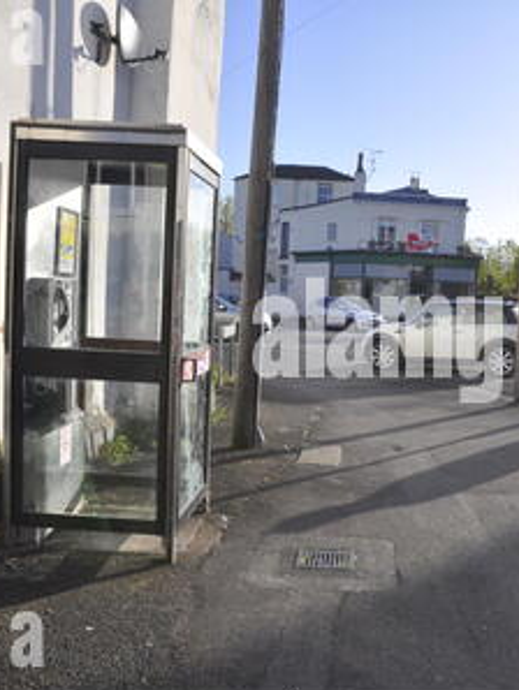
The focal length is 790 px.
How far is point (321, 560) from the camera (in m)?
4.832
